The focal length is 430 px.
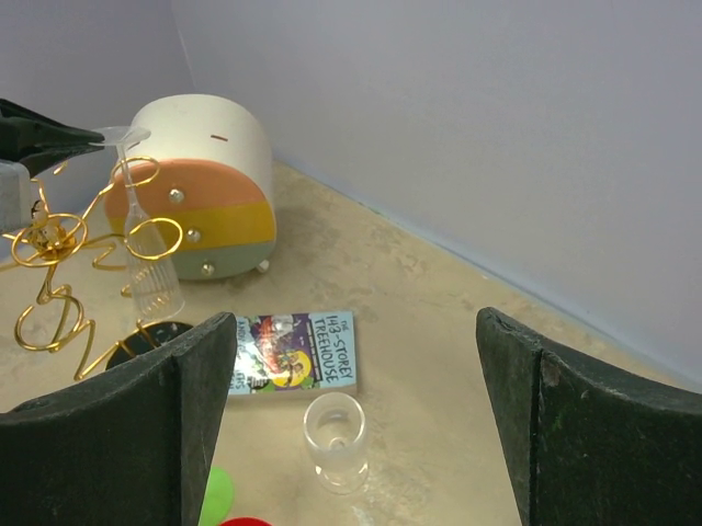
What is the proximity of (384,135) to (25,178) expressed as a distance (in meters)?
0.548

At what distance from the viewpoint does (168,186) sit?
0.561m

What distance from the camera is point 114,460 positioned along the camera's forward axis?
7.6 cm

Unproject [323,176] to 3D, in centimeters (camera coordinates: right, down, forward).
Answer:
(-7.3, -19.0, 89.0)

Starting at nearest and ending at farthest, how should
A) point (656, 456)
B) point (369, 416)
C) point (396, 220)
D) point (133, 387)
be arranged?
point (656, 456) < point (133, 387) < point (369, 416) < point (396, 220)

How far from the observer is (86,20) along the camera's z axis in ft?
2.415

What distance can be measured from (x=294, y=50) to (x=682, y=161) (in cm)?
59.2

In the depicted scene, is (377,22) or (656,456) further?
(377,22)

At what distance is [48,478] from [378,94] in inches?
27.37

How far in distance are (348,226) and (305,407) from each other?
0.352 meters

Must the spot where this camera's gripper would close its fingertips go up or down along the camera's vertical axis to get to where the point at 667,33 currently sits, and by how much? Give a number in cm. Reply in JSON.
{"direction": "up", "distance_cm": 24.6}

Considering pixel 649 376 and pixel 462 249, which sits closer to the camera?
pixel 649 376

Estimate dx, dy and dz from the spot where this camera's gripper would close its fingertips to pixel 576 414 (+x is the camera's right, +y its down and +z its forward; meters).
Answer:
(0.043, 0.012, -0.068)

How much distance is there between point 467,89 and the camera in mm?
582

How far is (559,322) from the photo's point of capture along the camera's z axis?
685mm

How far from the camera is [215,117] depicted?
0.616 metres

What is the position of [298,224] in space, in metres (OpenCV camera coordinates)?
(-0.113, -0.085, 0.821)

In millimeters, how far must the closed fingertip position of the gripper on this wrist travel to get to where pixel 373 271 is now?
602

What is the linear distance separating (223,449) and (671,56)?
0.685m

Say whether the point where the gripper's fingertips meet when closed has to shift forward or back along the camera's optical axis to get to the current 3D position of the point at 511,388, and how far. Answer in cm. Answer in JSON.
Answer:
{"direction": "back", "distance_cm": 3.2}

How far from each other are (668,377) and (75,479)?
766 mm

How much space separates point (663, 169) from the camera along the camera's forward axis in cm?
49.2

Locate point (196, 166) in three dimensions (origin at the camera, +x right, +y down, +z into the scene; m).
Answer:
(-0.206, -0.131, 0.546)

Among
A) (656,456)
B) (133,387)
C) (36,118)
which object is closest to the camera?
(656,456)

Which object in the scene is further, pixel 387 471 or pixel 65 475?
pixel 387 471

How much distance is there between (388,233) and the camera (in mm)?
803

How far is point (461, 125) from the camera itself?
2.039ft
